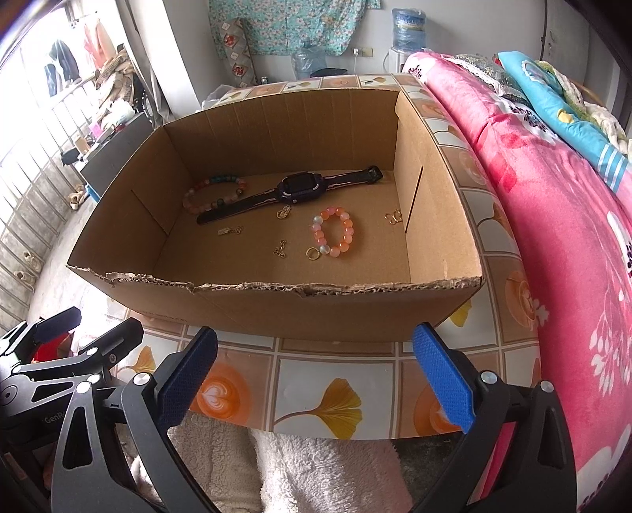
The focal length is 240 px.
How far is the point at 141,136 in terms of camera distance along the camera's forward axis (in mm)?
1078

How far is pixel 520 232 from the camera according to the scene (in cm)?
23.4

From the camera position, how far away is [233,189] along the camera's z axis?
30.1 centimetres

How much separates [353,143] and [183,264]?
243mm

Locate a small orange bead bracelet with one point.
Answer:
(334,232)

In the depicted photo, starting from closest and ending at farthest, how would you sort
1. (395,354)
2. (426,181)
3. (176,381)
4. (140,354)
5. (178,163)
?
1. (176,381)
2. (426,181)
3. (395,354)
4. (140,354)
5. (178,163)

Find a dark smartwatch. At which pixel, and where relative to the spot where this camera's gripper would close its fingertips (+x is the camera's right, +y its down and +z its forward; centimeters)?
[290,191], offset (-2.7, -11.4, 13.5)

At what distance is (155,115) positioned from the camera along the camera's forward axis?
4.421ft

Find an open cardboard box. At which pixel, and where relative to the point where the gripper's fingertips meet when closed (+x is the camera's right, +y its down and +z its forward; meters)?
(276, 311), offset (-0.021, -0.010, -0.004)

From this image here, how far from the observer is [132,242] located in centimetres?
21.4

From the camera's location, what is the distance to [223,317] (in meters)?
0.155

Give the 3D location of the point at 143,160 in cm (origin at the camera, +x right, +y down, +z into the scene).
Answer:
(-20.0, -11.9, 21.8)

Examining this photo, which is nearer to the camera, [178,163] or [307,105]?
[307,105]

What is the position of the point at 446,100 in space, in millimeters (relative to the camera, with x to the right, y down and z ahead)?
(317, -384, 420)

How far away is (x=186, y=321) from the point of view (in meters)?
0.195

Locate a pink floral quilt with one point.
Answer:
(553,236)

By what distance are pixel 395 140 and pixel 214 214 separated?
0.235m

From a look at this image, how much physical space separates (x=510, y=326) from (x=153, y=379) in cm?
26.1

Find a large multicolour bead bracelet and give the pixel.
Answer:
(213, 193)

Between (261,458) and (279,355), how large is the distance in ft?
0.423

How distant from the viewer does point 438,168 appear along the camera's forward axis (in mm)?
131

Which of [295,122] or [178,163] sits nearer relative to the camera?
[295,122]

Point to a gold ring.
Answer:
(313, 253)
